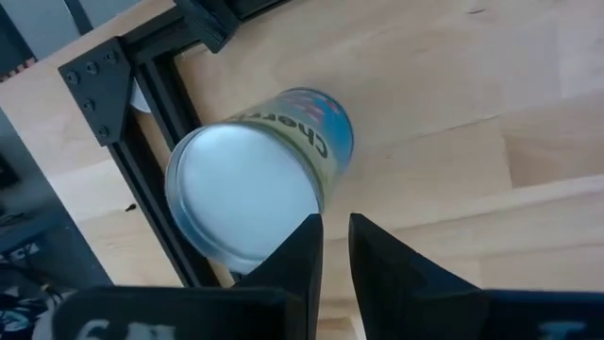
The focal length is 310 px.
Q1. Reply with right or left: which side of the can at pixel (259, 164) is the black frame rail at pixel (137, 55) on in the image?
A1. left

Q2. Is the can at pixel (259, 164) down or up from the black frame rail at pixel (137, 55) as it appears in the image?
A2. down

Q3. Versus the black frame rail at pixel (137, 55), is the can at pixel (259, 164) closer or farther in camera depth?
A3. closer

